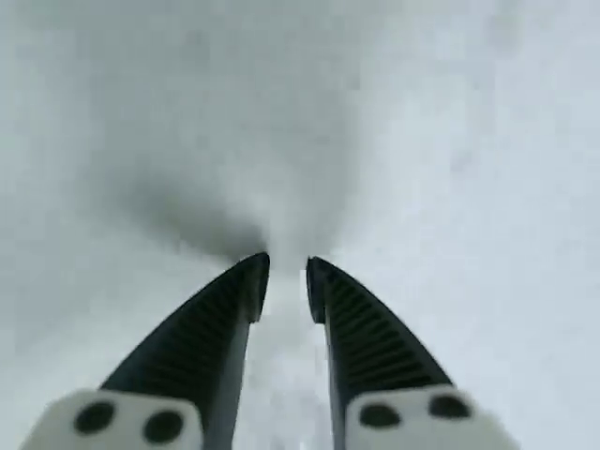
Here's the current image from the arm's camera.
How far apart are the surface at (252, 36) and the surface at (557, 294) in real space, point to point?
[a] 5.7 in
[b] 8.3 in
a
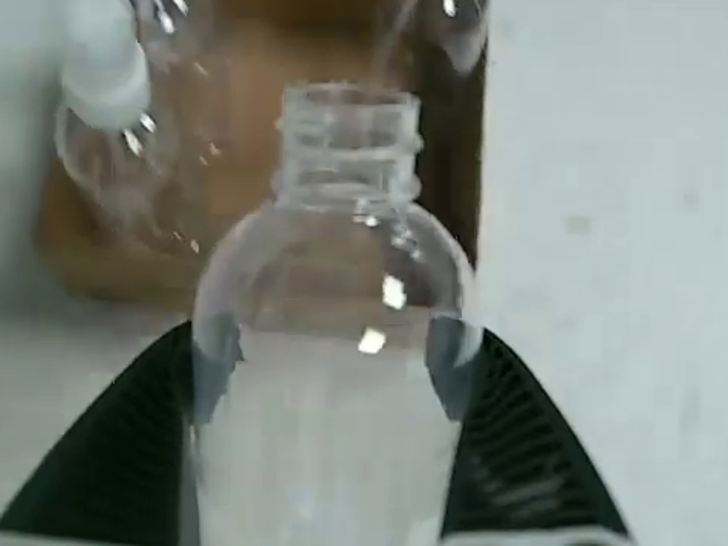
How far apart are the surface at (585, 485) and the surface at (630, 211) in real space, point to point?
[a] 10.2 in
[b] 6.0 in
a
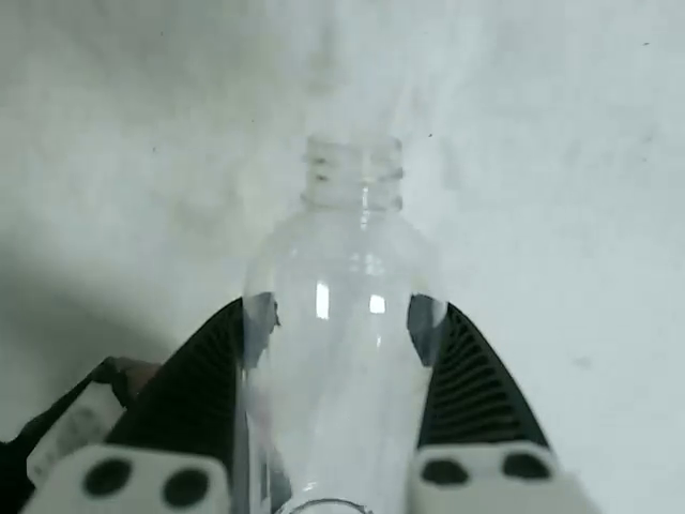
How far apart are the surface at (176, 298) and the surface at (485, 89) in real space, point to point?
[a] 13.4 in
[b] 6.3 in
b
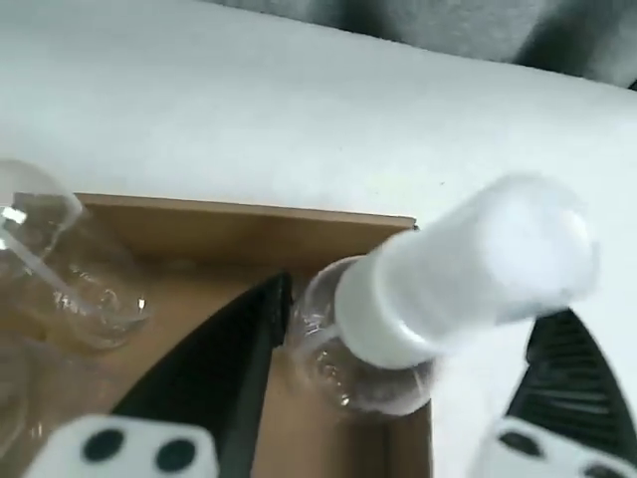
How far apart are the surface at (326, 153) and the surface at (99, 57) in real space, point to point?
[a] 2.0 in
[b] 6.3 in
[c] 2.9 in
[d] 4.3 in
b
